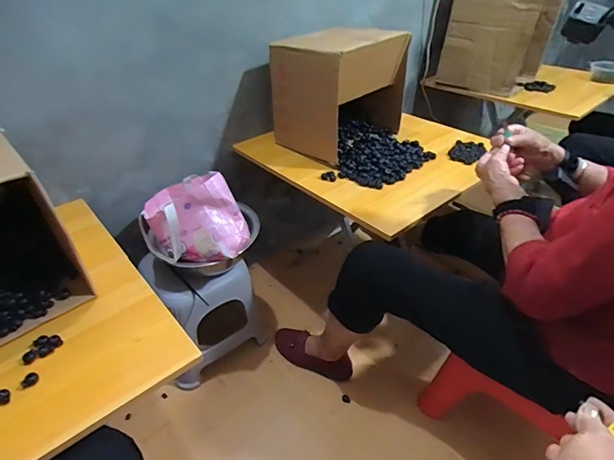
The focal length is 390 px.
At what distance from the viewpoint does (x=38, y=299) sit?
0.60 m

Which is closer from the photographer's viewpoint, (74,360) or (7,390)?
(7,390)

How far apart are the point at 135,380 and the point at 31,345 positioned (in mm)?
180

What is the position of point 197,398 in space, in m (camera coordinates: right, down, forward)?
(-0.293, 0.452, 1.015)

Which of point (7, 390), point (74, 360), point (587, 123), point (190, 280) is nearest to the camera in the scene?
point (7, 390)

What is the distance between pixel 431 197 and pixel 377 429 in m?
0.59

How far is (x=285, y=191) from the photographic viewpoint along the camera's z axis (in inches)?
54.06

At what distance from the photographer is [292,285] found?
4.913 feet

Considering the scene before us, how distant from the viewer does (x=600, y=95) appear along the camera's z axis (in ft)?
5.00

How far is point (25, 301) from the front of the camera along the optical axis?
59.1 centimetres

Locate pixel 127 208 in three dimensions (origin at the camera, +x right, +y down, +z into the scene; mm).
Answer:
(-489, -60, 1014)

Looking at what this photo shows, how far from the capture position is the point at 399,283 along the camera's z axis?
0.90 m

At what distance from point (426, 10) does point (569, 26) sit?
1.09 meters

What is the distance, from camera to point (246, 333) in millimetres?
1121

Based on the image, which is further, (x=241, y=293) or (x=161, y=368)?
(x=241, y=293)

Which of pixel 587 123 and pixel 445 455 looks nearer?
pixel 445 455

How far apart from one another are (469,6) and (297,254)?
1.12 metres

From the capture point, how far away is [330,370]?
3.572 feet

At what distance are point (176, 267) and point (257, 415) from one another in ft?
1.44

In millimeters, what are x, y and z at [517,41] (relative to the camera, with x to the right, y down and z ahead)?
(744, -672, 1463)

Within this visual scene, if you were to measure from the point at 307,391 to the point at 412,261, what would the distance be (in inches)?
18.19

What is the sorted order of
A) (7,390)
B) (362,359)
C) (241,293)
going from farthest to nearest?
(362,359)
(241,293)
(7,390)

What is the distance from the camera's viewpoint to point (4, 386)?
0.51m
